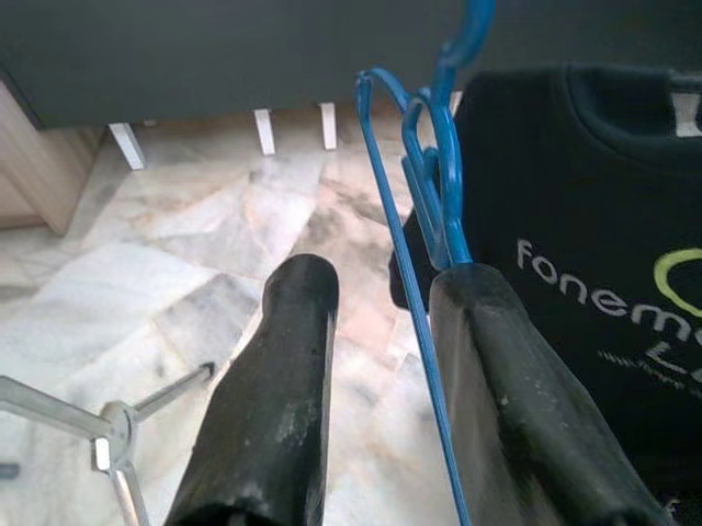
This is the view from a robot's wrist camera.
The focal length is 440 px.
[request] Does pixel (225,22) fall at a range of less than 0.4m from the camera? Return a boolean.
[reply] False
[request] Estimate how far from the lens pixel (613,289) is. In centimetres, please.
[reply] 34.4cm
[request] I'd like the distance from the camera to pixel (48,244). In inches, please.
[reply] 44.2in
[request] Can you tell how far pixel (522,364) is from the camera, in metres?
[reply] 0.065m
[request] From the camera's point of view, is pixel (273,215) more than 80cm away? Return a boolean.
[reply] True
